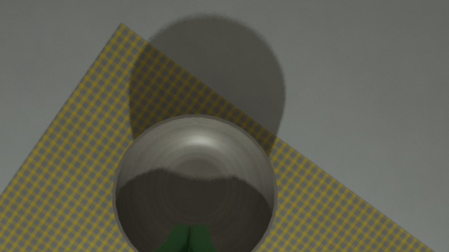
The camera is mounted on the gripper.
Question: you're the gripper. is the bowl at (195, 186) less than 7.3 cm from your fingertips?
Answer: nope

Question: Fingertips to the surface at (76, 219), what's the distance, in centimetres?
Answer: 18.7

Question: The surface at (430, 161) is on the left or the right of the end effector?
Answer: right

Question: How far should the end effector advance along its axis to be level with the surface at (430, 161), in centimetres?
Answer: 13.2

